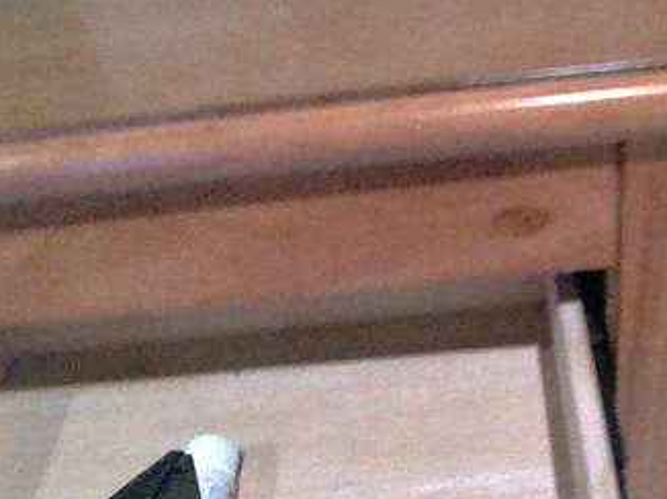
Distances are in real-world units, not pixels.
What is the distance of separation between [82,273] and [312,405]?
153 mm

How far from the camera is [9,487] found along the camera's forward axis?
46.2 cm

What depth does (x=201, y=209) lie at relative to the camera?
0.34 meters

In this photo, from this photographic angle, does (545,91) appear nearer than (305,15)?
Yes

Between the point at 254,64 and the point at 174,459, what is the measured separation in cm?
26.8

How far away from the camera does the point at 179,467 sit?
9.8cm

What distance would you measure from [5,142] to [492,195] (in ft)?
0.61

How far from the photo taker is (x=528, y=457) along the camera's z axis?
1.311ft

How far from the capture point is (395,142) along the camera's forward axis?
0.30 m

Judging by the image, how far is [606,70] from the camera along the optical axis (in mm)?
291

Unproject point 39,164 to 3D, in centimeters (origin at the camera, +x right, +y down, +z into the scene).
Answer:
(-10.8, -3.1, 32.4)

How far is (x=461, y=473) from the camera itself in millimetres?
404

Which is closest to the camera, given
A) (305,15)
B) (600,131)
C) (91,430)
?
(600,131)

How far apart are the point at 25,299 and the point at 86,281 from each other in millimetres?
33

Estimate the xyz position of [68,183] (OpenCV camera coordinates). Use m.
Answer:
(-0.098, -0.024, 0.326)

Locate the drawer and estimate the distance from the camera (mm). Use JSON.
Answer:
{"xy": [397, 459], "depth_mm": 421}

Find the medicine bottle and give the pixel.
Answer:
[213, 491]

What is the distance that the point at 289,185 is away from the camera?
13.03 inches

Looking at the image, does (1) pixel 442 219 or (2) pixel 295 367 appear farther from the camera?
(2) pixel 295 367
